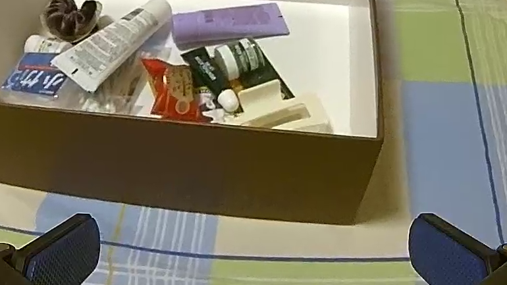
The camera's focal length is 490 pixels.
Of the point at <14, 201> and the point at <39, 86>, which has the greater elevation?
The point at <39, 86>
